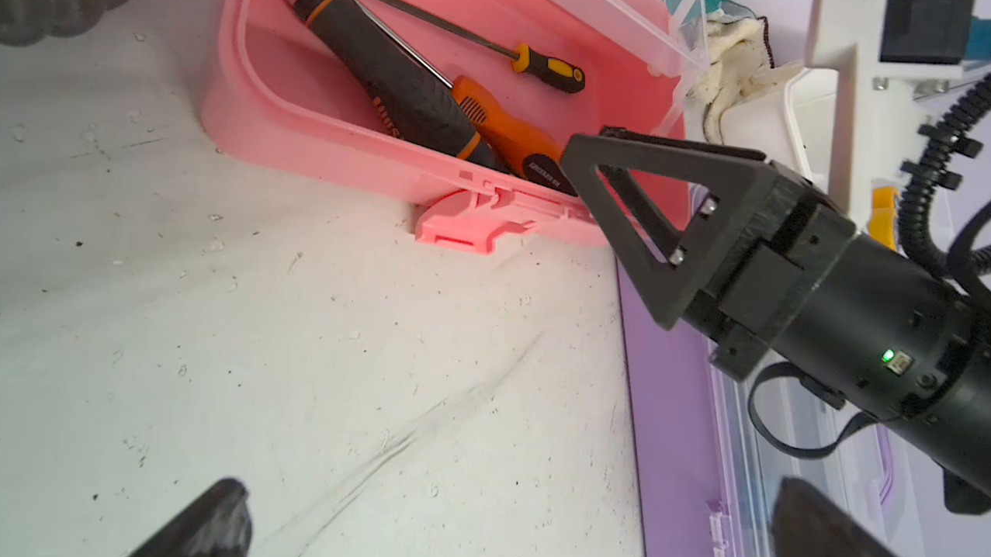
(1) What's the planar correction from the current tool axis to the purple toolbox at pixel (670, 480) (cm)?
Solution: 9.6 centimeters right, 20.3 centimeters down
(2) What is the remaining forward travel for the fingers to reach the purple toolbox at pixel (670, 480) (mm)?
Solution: 162 millimeters
